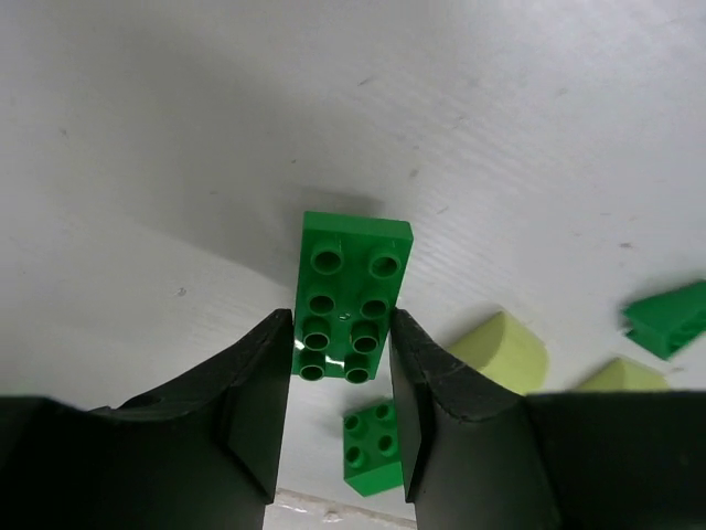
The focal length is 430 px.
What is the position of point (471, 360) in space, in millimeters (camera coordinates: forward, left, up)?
(170, -46, -35)

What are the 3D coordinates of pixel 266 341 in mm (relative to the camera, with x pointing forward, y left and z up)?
(111, 23, -18)

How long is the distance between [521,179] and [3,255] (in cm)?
17.6

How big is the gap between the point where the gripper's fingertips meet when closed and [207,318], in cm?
5.5

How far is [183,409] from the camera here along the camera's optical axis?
0.220 feet

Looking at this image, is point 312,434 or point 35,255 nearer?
point 35,255

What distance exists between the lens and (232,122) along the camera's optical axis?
123 mm

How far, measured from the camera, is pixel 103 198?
13.6 centimetres

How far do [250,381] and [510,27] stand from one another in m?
0.108

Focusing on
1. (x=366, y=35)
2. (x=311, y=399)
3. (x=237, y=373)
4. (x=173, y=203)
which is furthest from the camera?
(x=311, y=399)

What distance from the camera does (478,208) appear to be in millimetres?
143

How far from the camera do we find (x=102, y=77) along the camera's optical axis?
115mm

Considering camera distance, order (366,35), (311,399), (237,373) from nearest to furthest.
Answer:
(237,373)
(366,35)
(311,399)

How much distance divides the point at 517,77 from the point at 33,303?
0.183m

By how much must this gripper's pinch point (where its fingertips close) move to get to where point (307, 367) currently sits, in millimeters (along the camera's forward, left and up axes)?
(0, 11, -17)

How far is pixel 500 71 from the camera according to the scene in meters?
0.118

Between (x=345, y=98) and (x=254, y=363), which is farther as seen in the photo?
(x=345, y=98)

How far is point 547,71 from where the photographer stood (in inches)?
4.66

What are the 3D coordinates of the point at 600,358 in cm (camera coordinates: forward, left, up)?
(19.1, -10.9, -3.9)

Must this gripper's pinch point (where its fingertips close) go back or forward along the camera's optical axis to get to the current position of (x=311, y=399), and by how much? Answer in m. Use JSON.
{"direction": "forward", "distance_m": 0.051}

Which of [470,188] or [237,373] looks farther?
[470,188]

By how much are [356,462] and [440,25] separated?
165mm

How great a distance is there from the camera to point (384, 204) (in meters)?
0.141

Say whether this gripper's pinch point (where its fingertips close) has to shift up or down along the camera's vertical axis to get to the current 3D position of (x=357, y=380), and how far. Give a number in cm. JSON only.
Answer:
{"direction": "down", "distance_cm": 2.3}

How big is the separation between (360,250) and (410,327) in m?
0.027

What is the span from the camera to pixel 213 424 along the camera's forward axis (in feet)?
0.213

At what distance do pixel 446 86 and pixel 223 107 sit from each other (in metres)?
0.063
